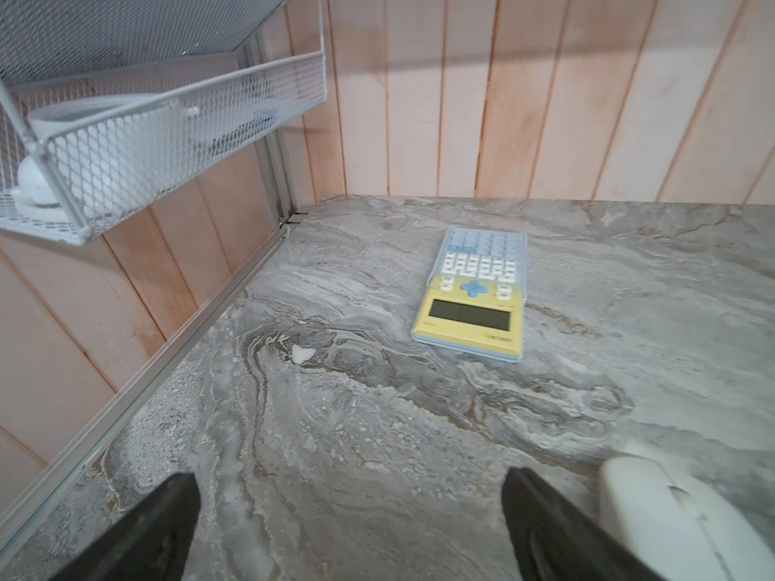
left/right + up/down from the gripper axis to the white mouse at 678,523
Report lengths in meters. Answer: Right 0.14 meters, then down 0.05 meters.
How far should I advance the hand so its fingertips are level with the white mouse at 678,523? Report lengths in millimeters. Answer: Roughly 19 millimeters.
